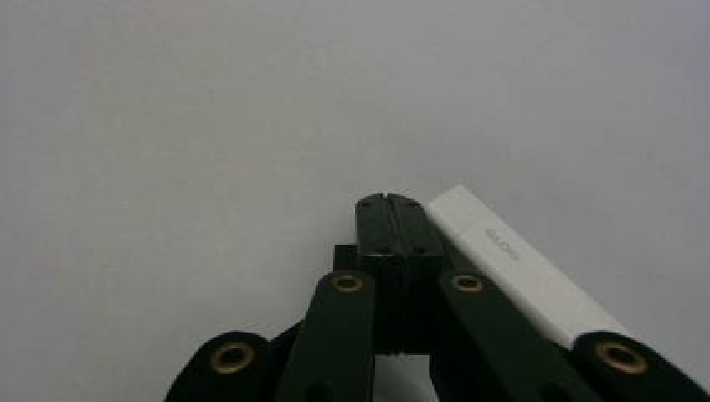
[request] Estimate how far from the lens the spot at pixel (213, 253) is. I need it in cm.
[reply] Depth: 10.7 cm.
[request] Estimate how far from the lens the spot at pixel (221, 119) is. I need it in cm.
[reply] Depth: 13.5 cm.
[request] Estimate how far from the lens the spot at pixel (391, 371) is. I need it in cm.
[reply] Depth: 7.9 cm.
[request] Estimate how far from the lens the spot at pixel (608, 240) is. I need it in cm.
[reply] Depth: 12.1 cm.
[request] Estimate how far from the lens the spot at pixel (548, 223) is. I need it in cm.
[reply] Depth: 12.3 cm.
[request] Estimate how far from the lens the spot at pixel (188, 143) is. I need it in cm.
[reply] Depth: 12.8 cm.
